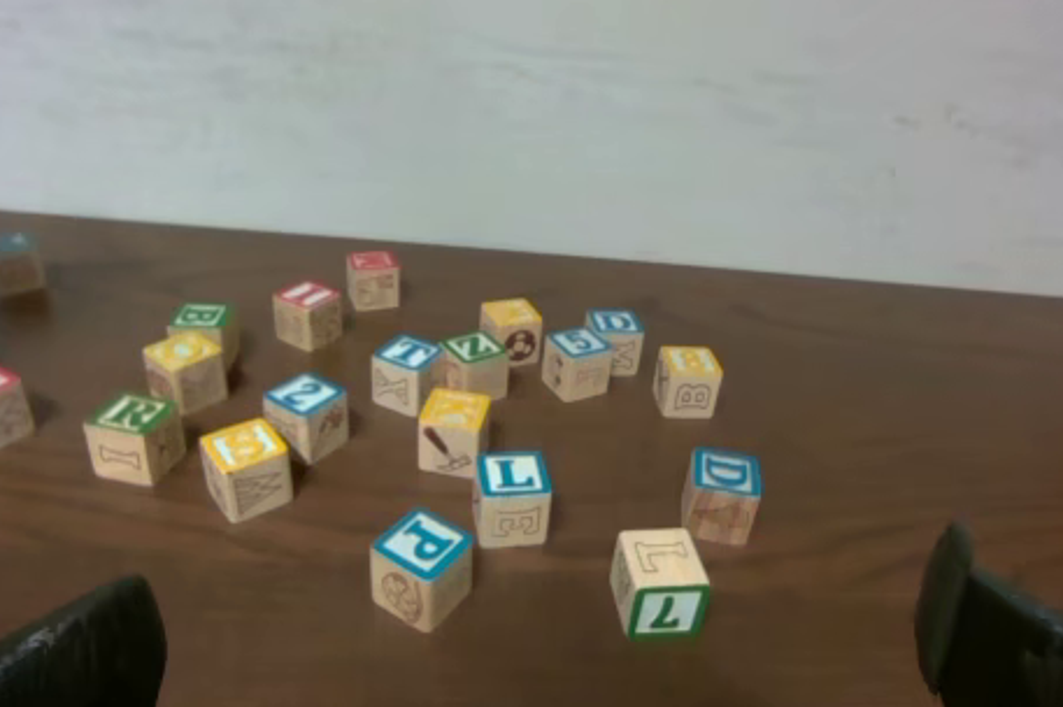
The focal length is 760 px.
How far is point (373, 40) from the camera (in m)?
0.54
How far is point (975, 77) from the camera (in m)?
0.55
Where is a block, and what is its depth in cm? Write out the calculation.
Pixel: (426, 547)
Edge pixels: (378, 541), (466, 597)
Size in the image = √((466 − 378)² + (597 − 541)²) = 104 px
Physical size ≈ 4.2 cm
Depth = focal length × physical size ÷ size in the image = 760 × 4.2 ÷ 104 = 30.7 cm
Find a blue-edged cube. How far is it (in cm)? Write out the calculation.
Pixel: (508, 501)
Edge pixels: (511, 452), (511, 545)
Size in the image = 545 − 452 = 93 px
Physical size ≈ 4.1 cm
Depth = focal length × physical size ÷ size in the image = 760 × 4.1 ÷ 93 = 33.5 cm
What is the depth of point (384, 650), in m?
0.28
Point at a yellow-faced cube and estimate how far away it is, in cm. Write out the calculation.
Pixel: (245, 452)
Edge pixels: (236, 427), (260, 512)
Size in the image = √((260 − 236)² + (512 − 427)²) = 88 px
Physical size ≈ 4.0 cm
Depth = focal length × physical size ÷ size in the image = 760 × 4.0 ÷ 88 = 34.5 cm
